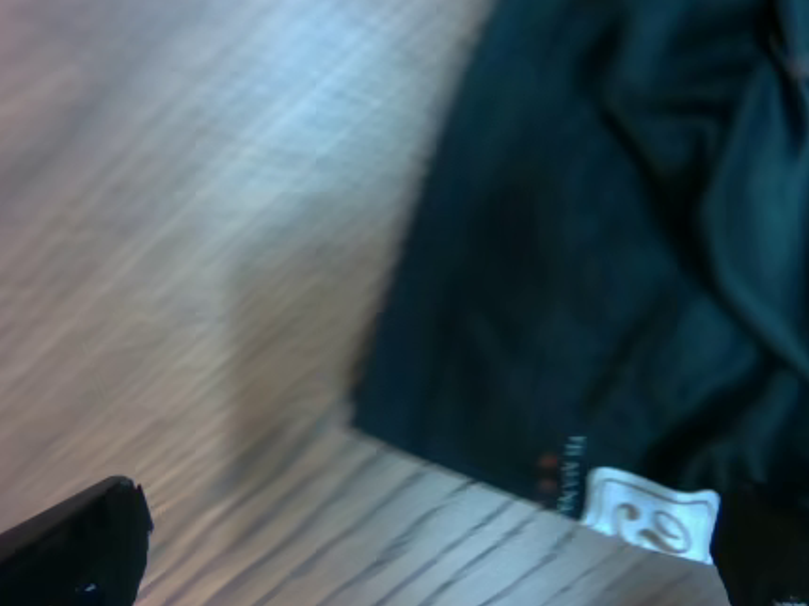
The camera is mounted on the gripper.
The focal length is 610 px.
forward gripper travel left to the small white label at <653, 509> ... 1.9 inches
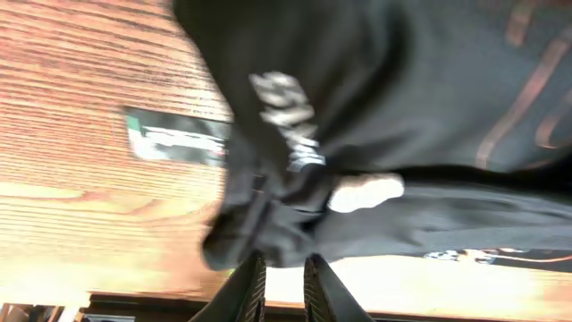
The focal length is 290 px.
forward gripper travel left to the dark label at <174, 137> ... 2.1 inches
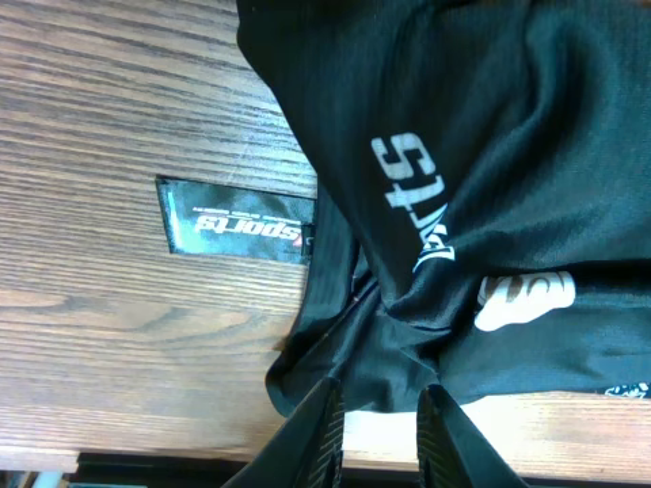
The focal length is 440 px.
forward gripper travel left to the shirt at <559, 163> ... 0.7 inches
